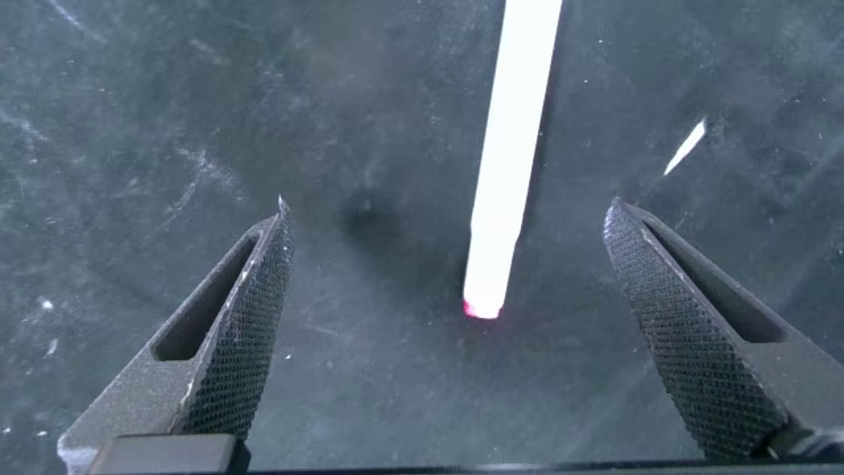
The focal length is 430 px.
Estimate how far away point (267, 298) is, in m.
0.109
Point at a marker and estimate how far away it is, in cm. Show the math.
Pixel: (512, 157)
Edge pixels: (482, 153), (533, 161)
Apparent span = √((533 − 482)² + (161 − 153)²) = 52 px
True span ≈ 1.8 cm
Distance = focal length × true span ÷ apparent span = 430 × 1.8 ÷ 52 = 14.9 cm
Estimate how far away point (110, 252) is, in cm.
15.6
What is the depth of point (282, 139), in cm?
14.9
